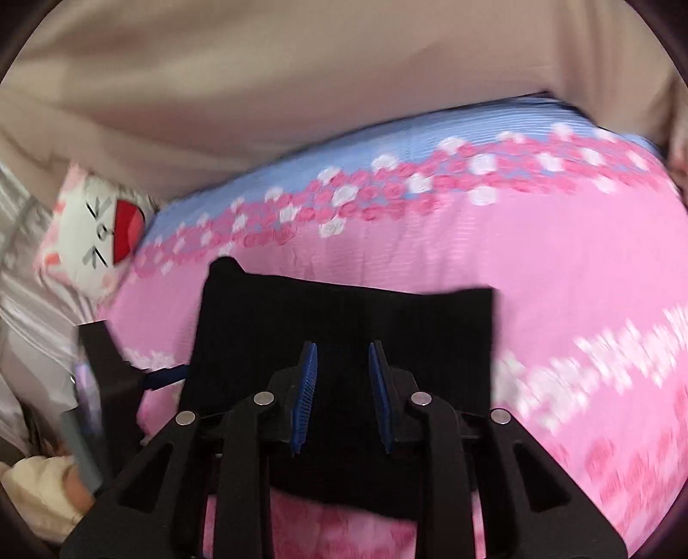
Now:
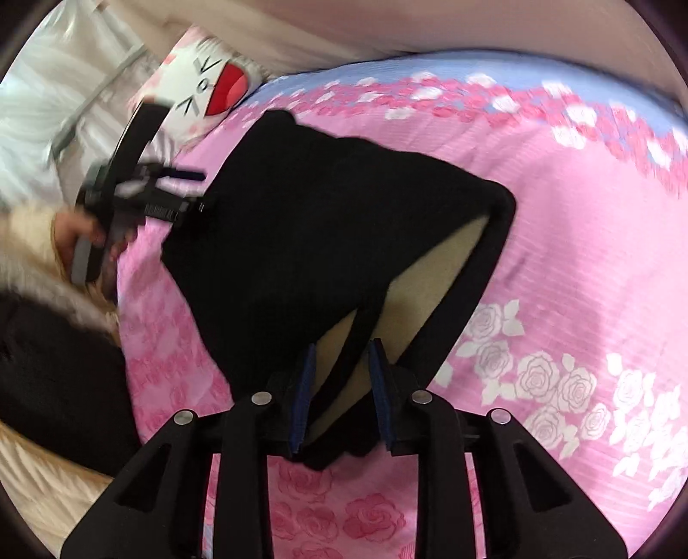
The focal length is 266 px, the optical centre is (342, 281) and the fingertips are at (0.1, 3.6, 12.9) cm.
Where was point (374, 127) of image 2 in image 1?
[318, 251]
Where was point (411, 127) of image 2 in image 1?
[352, 240]
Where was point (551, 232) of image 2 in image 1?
[511, 292]
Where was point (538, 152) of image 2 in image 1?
[469, 224]
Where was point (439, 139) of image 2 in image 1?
[386, 247]
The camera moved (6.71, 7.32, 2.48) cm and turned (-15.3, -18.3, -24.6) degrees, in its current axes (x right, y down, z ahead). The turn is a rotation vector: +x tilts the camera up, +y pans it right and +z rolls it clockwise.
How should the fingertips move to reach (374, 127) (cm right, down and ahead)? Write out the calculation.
Same point in image 1: (318, 251)
Lens distortion: too large to triangulate
Estimated depth ~ 27.2 cm
Right of the camera ~ 3.7 cm
Down from the camera ~ -18.0 cm
From the fingertips = (right, down, depth) - fingertips = (3.7, -18.0, 27.2) - (0.1, 3.6, 12.9) = (3.6, -21.6, 14.3) cm
Between the fingers? no
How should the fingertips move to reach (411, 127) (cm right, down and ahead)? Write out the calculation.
Same point in image 1: (352, 240)
Lens distortion: too large to triangulate
Estimated depth ~ 24.8 cm
Right of the camera ~ 7.6 cm
Down from the camera ~ -16.9 cm
From the fingertips = (right, down, depth) - fingertips = (7.6, -16.9, 24.8) - (0.1, 3.6, 12.9) = (7.5, -20.5, 11.9) cm
Between the fingers? no
